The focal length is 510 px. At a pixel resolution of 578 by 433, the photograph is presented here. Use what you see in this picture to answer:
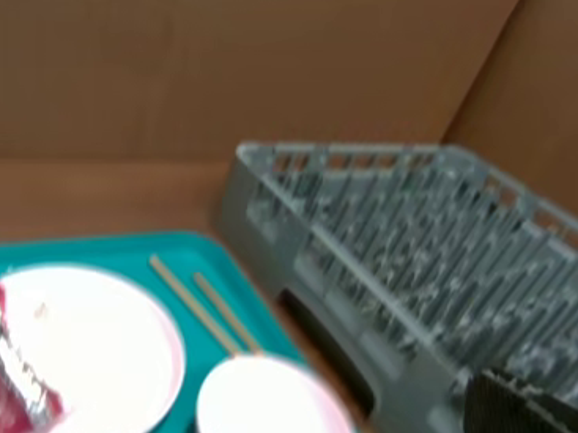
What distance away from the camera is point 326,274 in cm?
52.2

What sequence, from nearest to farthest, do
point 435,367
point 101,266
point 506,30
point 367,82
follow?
point 435,367 → point 101,266 → point 367,82 → point 506,30

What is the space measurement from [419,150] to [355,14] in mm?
242

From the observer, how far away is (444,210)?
0.869 metres

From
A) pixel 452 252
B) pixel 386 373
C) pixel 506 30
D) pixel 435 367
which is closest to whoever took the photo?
pixel 435 367

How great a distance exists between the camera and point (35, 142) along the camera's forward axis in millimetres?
608

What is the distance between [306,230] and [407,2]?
0.473 metres

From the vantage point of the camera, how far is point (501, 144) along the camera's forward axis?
3.433ft

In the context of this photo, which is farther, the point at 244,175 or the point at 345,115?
the point at 345,115

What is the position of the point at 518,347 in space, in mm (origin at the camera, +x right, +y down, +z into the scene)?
(257, 148, 617)

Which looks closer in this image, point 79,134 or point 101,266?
point 101,266

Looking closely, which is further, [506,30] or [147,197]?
[506,30]

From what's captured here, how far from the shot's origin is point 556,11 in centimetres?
95.4

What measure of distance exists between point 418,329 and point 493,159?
71.3cm

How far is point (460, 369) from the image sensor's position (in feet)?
1.384

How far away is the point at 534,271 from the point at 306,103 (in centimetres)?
40.8

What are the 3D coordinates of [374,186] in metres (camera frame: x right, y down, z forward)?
(0.123, -0.045, 0.784)

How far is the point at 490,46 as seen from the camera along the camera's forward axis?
992 millimetres

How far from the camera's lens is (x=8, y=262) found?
0.450m

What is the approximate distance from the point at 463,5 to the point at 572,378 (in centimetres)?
59.5

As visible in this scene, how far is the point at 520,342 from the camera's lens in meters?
0.622

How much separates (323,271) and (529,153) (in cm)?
65.7

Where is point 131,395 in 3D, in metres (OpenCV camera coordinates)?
(-0.123, 0.140, 0.388)
